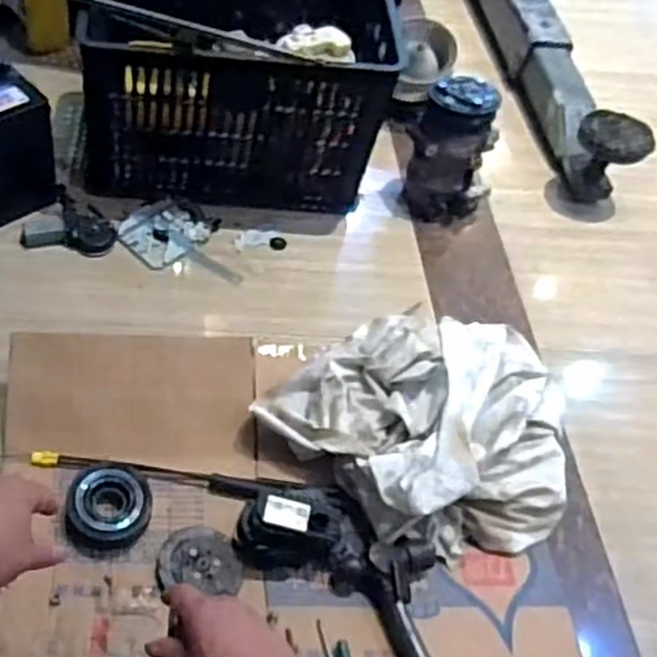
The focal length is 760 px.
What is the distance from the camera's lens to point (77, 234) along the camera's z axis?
1.226m

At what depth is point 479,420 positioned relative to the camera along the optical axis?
3.472 ft

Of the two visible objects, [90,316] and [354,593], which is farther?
[90,316]

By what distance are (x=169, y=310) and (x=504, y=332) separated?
0.494m

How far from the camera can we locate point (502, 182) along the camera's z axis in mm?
1551

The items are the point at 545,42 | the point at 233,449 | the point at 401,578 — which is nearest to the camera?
the point at 401,578

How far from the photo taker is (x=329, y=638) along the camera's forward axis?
2.884 feet

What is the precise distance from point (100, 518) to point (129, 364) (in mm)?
230

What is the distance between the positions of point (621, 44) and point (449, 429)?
1.432m

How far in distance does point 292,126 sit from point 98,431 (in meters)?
0.607

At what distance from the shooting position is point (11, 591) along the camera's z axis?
815 millimetres

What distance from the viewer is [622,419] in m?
1.196

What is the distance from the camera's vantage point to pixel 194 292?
3.998ft

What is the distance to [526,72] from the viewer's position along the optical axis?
5.724 ft

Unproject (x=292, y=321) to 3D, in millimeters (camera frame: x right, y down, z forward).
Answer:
(-66, -5, 1219)

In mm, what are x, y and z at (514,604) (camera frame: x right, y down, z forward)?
(215, 338, 967)

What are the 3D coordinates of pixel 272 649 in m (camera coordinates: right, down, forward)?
(-0.042, 0.229, 0.530)

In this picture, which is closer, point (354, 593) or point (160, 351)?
point (354, 593)

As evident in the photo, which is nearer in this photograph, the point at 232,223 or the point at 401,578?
the point at 401,578

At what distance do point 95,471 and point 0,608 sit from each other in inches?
7.57

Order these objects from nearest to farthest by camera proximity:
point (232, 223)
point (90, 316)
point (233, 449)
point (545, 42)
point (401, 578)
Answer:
point (401, 578) < point (233, 449) < point (90, 316) < point (232, 223) < point (545, 42)

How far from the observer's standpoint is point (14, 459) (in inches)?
36.30

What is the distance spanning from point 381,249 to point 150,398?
54.2cm
